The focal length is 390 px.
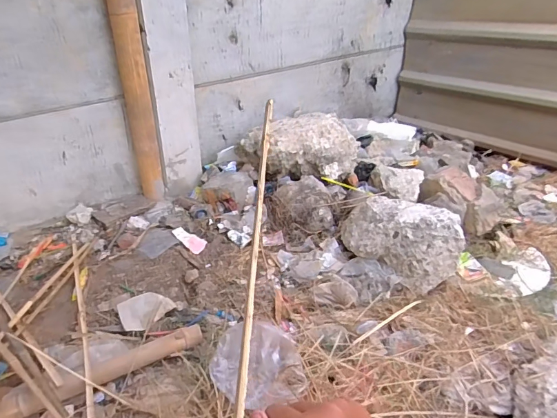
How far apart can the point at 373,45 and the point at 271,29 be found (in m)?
0.633

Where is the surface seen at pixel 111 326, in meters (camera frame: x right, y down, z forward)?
(-0.457, 0.320, 1.039)

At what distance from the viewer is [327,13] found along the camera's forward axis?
1.752 metres

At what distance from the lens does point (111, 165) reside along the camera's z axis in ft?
4.754

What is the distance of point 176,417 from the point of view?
0.810 metres

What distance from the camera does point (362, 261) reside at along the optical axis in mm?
1247

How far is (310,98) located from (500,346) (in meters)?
1.293

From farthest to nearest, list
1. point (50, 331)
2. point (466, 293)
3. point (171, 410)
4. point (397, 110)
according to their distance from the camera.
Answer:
point (397, 110) → point (466, 293) → point (50, 331) → point (171, 410)

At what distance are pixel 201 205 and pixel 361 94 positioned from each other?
1.097m

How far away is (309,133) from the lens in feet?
5.010

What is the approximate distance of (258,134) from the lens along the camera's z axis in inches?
61.17

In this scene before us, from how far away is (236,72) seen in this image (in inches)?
63.48

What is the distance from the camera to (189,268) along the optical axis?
4.094ft

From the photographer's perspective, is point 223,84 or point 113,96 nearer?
point 113,96

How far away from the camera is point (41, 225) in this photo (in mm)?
1366

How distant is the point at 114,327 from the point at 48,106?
2.451 ft

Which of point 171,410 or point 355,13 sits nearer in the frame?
point 171,410

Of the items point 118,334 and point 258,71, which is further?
point 258,71

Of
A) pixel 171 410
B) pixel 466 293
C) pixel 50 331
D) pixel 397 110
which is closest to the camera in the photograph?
pixel 171 410

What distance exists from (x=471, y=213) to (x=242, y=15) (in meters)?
1.106

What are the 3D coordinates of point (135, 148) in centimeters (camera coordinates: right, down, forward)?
(-53.3, -22.5, 142.3)

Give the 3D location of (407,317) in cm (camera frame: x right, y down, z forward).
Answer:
(34.9, 29.7, 110.2)

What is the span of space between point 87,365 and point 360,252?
0.815 meters
